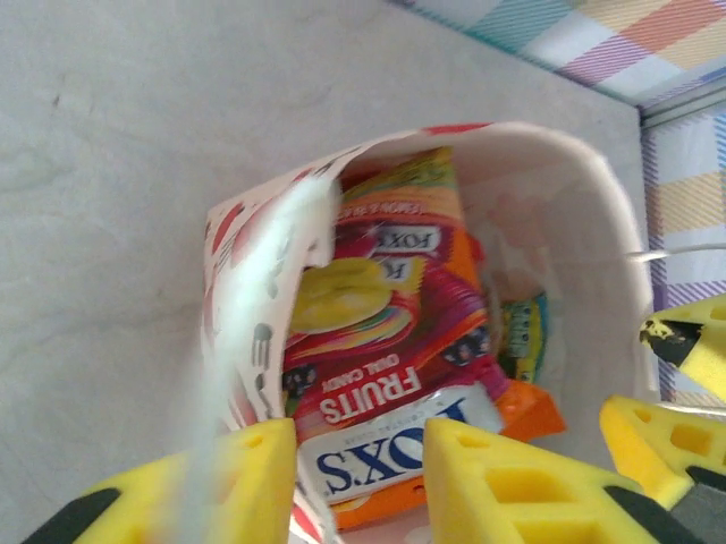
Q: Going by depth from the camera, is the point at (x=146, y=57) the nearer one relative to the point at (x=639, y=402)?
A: no
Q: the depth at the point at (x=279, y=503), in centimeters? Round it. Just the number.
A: 8
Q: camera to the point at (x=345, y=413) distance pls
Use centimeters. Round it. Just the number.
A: 19
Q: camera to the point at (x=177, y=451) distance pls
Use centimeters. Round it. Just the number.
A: 34
